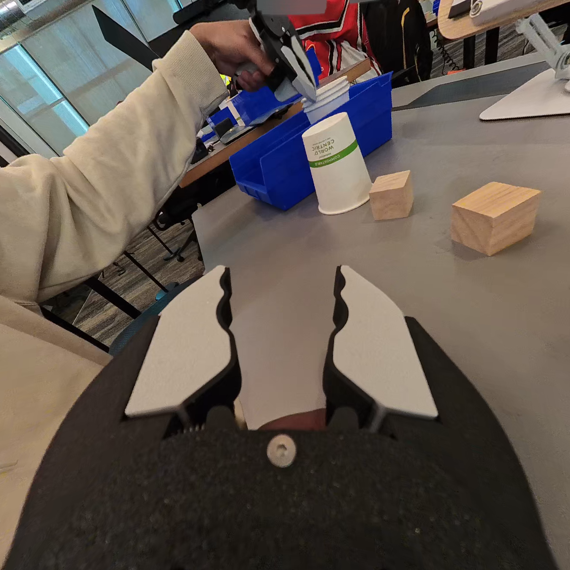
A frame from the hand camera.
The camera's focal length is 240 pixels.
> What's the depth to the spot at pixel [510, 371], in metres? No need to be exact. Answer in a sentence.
The camera sees the spot at pixel [510, 371] at a depth of 0.14 metres.
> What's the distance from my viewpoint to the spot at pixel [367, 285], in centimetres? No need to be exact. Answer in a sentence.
Along the camera's viewing axis, the spot at pixel [367, 285] is 11 centimetres out.
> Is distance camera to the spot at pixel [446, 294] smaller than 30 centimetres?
Yes.
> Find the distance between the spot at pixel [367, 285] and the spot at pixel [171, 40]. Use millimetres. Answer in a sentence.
From the spot at pixel [367, 285] to the spot at pixel [171, 40] it is 4316 millimetres.
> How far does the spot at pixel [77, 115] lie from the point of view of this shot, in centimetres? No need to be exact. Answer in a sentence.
The distance from the camera to the spot at pixel [77, 115] is 377 centimetres.
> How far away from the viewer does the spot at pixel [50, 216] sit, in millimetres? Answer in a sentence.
The estimated depth of the spot at pixel [50, 216] from the camera is 327 millimetres.
